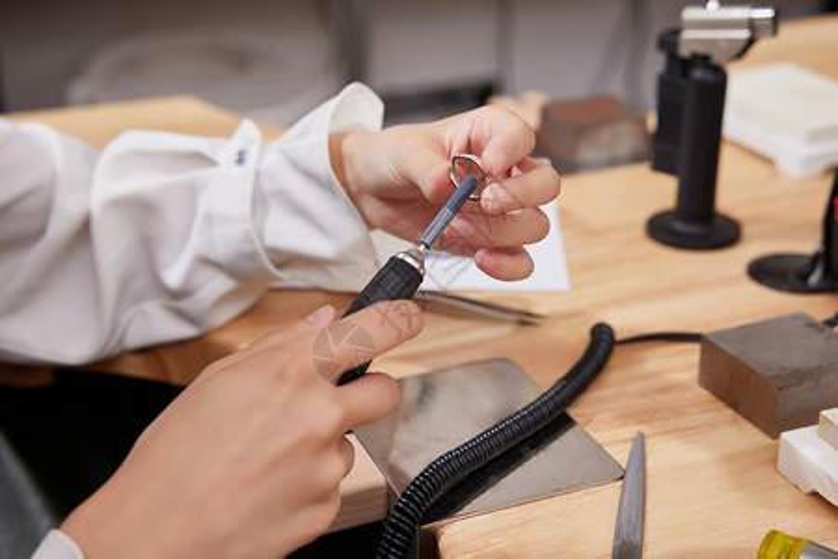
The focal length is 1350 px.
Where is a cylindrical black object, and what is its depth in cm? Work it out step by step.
Location: (691, 149)
Endpoints: (676, 34), (695, 246)
Span in pixels = √((695 − 676)² + (246 − 34)²) = 213 px
Actual span ≈ 13.7 cm
Depth = focal length × actual span ÷ span in pixels = 1350 × 13.7 ÷ 213 = 86.8 cm
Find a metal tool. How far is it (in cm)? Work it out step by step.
Location: (410, 259)
Endpoints: (337, 382), (477, 161)
Span in pixels = √((477 − 337)² + (382 − 161)²) = 262 px
Actual span ≈ 11.8 cm
Depth = focal length × actual span ÷ span in pixels = 1350 × 11.8 ÷ 262 = 60.8 cm
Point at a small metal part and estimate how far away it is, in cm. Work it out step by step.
Location: (447, 211)
Endpoints: (423, 246), (473, 177)
Span in pixels = √((473 − 423)² + (246 − 177)²) = 85 px
Actual span ≈ 4.1 cm
Depth = focal length × actual span ÷ span in pixels = 1350 × 4.1 ÷ 85 = 65.1 cm
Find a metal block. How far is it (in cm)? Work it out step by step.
Location: (464, 418)
Endpoints: (358, 427), (621, 468)
Span in pixels = √((621 − 358)² + (468 − 427)²) = 266 px
Actual span ≈ 13.4 cm
Depth = focal length × actual span ÷ span in pixels = 1350 × 13.4 ÷ 266 = 68.0 cm
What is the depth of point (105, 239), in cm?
80.4
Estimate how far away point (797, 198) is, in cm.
93.3
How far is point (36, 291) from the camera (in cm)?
81.3
